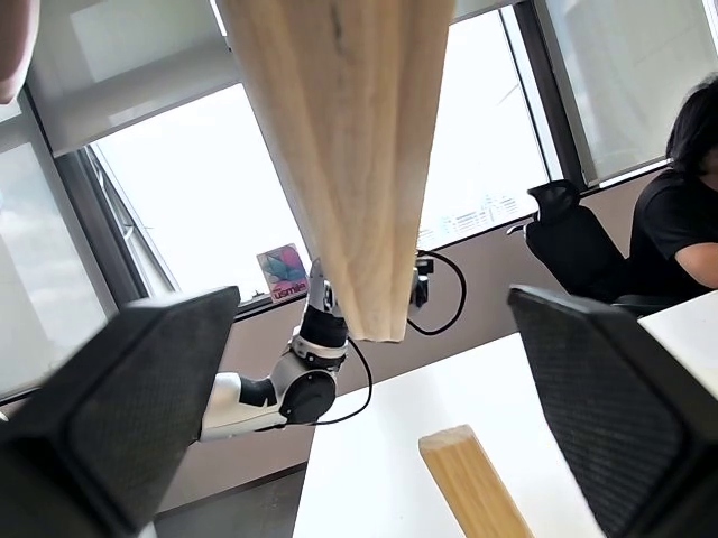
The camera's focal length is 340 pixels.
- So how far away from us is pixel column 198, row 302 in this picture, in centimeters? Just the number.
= 7.3
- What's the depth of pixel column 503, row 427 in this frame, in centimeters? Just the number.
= 55.4
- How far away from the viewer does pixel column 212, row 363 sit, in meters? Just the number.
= 0.078
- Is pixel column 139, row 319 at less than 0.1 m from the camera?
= Yes.
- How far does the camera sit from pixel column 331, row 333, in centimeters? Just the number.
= 39.4
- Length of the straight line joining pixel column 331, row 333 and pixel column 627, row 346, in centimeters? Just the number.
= 34.8
